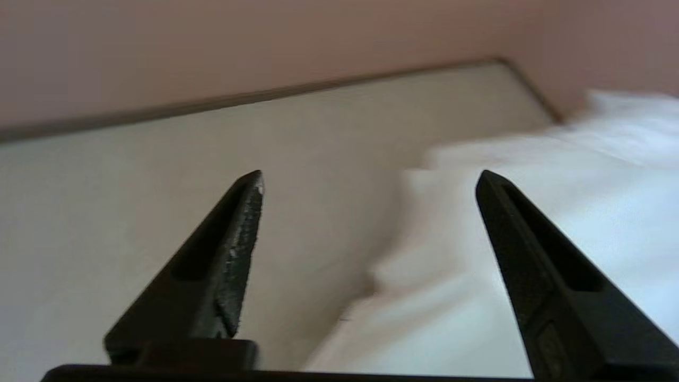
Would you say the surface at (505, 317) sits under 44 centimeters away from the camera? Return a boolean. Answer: True
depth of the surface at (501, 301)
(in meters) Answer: 0.347 meters.
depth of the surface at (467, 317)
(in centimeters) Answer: 35.7 centimeters.
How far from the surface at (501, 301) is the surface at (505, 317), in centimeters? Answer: 1.6 centimeters.
